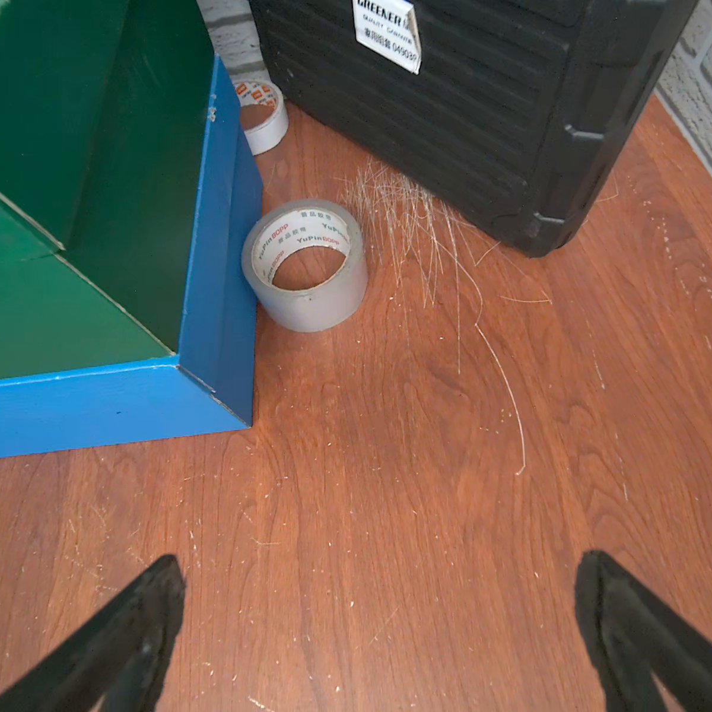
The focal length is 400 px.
To push the bright blue shoebox at (x=18, y=412) toward the grey tape roll at (x=304, y=264), should I put my hand on the left or right side of the bright blue shoebox at (x=18, y=412), as seen from the camera?
(A) right
(B) left
-> B
In a depth image where larger numbers mean farther from the camera, which would have the smaller value, the grey tape roll at (x=304, y=264) or the bright blue shoebox at (x=18, y=412)?
(A) the grey tape roll
(B) the bright blue shoebox
-> B
Suppose a radar at the camera lens pinged once. Would the echo off the grey tape roll at (x=304, y=264) arrive after the echo off the bright blue shoebox at (x=18, y=412)?
(A) no
(B) yes
-> B
Which way would a fan aimed from the grey tape roll at (x=304, y=264) at the bright blue shoebox at (x=18, y=412) push the air, left or right as seen by the camera?
(A) right
(B) left
-> B
